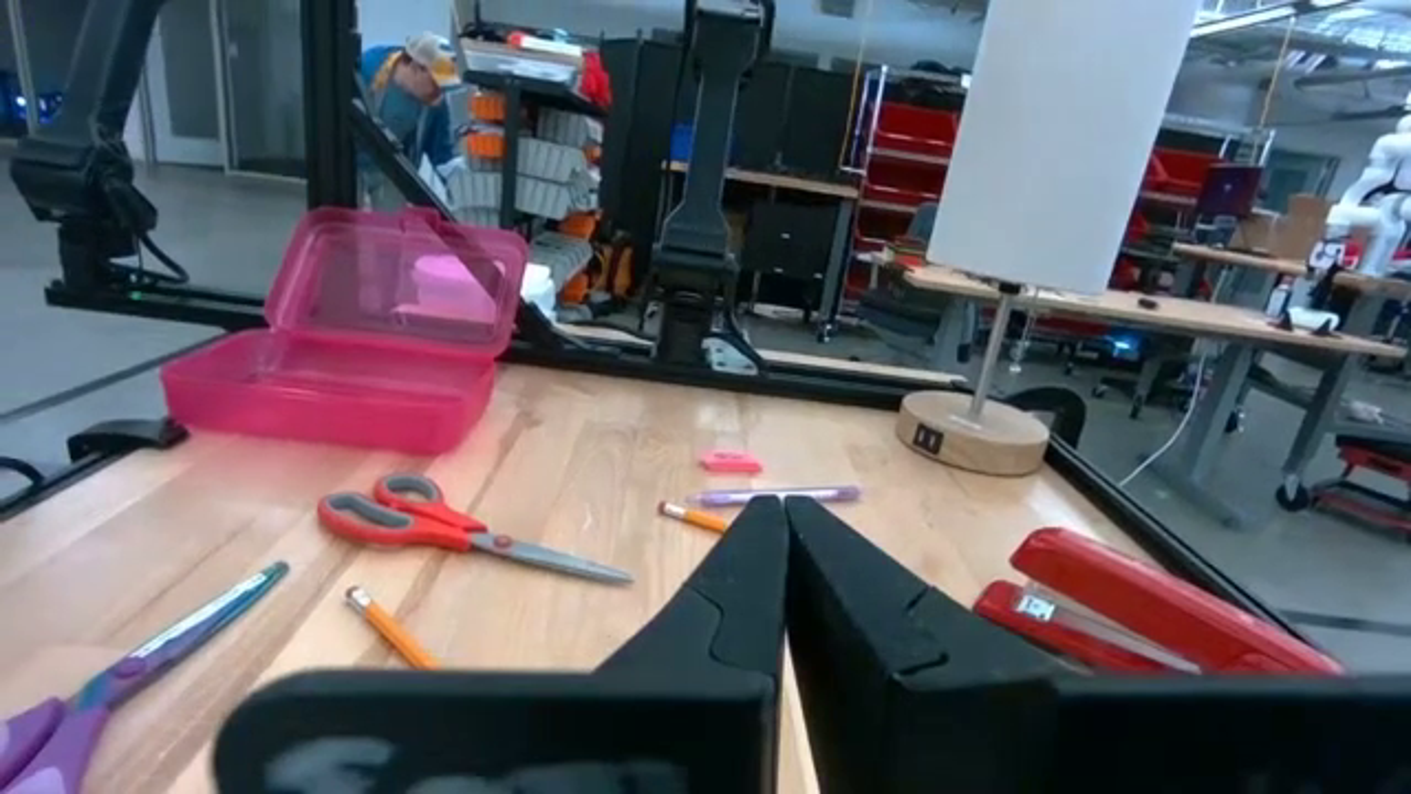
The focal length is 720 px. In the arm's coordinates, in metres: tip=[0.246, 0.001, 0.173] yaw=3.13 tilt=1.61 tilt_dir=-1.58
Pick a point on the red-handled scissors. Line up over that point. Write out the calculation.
Red-handled scissors: at (408, 517)
Where the gripper would land: below the picture
Gap right in the picture ≈ -0.166 m
Gap up in the picture ≈ 0.281 m
Picture right, in the arm's axes = (cos(yaw), sin(yaw)) = (cos(3.13), sin(3.13)) = (-1.000, 0.012)
Picture up, in the arm's axes = (-sin(yaw), cos(yaw)) = (-0.012, -1.000)
Move = gap right · picture right + gap up · picture up = -0.166 · (-1.000, 0.012) + 0.281 · (-0.012, -1.000) = (0.163, -0.283) m
Goal = tip + move = (0.246, 0.001) + (0.163, -0.283) = (0.409, -0.282) m
Distance to move = √(0.163² + (-0.283)²) = 0.327 m
Lined up to begin with (within 0.02 m)? 0.327 ≥ 0.02, so no
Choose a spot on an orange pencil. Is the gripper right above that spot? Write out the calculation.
Orange pencil: at (684, 514)
Where the gripper would land: below the picture
Gap right in the picture ≈ -0.003 m
Gap up in the picture ≈ 0.339 m
Picture right, in the arm's axes = (cos(yaw), sin(yaw)) = (cos(3.13), sin(3.13)) = (-1.000, 0.012)
Picture up, in the arm's axes = (-sin(yaw), cos(yaw)) = (-0.012, -1.000)
Move = gap right · picture right + gap up · picture up = -0.003 · (-1.000, 0.012) + 0.339 · (-0.012, -1.000) = (-0.001, -0.339) m
Goal = tip + move = (0.246, 0.001) + (-0.001, -0.339) = (0.245, -0.338) m
Distance to move = √((-0.001)² + (-0.339)²) = 0.339 m
Lined up (within 0.02 m)? 0.339 ≥ 0.02, so no
